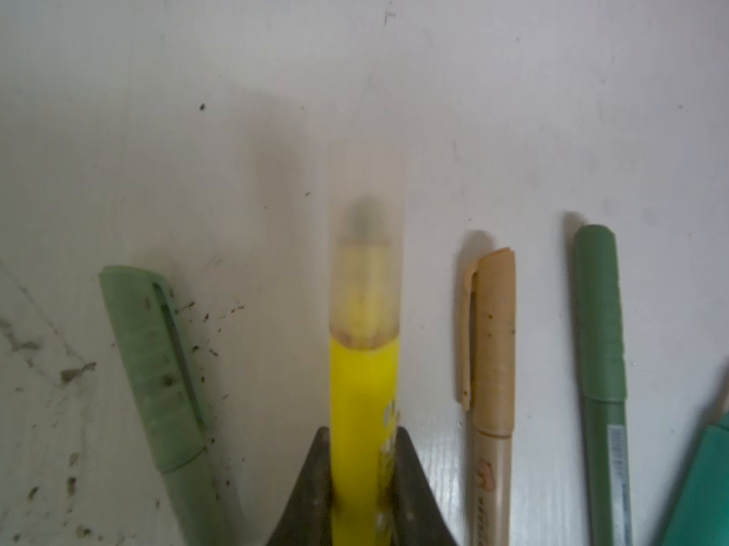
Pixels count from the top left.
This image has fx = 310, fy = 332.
What's the distance to the point at (683,430) from the camera position? Use a full sentence.
Answer:
The point at (683,430) appears at a camera distance of 121 mm.
Seen from the camera, which is farther off, the point at (139,485) or the point at (577,277)? Use a full sentence.
Answer:
Of the point at (139,485) and the point at (577,277), the one farther from the camera is the point at (577,277).
Depth to the point at (123,25), please. Use a full sentence.
Answer:
The scene depth at the point at (123,25) is 104 mm.
Quick one: depth of the point at (138,368)? Use a full sentence.
Answer:
The range from the camera to the point at (138,368) is 88 mm.
Estimate the distance that separates the point at (139,485) and the point at (578,462). Use a full sentence.
Answer:
The estimated distance from the point at (578,462) to the point at (139,485) is 151 mm.
For this image, determine the depth of the point at (578,462). Use a full sentence.
Answer:
Measured from the camera, the point at (578,462) is 114 mm away.
Can you tell how far the point at (552,342) is from the camera? Use a full sentence.
Answer:
The estimated depth of the point at (552,342) from the camera is 116 mm.
How much distance lies between the point at (123,25) and the point at (552,342), point to point? Use a full sentence.
Answer:
As the crow flies, the point at (123,25) to the point at (552,342) is 187 mm.
